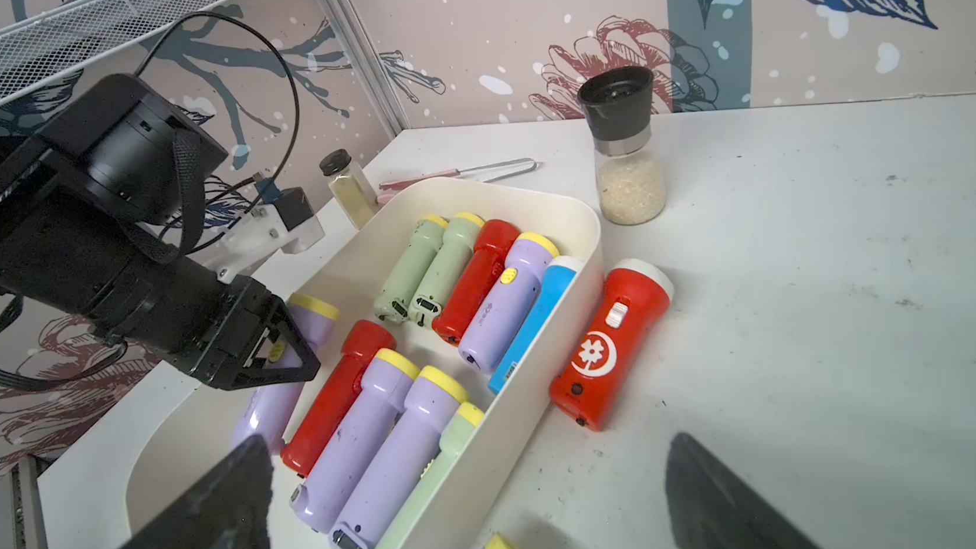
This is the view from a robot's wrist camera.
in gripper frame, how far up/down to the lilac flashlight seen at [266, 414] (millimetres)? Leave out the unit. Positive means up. -186
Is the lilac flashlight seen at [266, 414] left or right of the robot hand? left
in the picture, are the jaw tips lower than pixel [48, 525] no
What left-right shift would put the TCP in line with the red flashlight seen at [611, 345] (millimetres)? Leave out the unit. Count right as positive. 97
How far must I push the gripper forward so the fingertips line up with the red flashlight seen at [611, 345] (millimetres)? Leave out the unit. 150
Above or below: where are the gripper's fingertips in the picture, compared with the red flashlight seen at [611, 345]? below
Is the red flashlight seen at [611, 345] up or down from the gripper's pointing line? down
